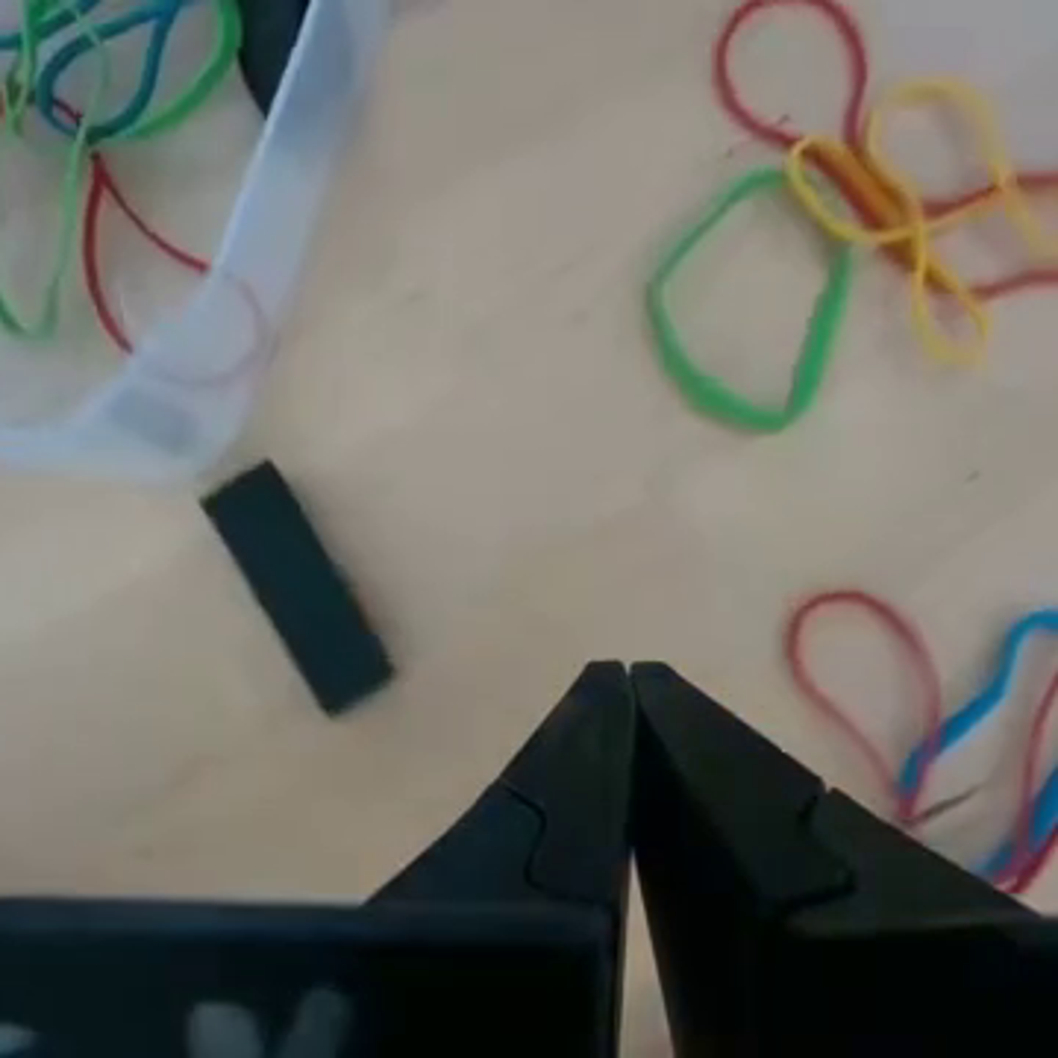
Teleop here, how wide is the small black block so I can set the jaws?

1.8 centimeters

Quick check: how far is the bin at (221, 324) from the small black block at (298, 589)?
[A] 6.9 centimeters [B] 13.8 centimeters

[A]

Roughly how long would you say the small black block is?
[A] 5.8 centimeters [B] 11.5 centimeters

[A]

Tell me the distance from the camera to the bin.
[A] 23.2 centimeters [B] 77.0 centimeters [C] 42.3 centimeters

[A]

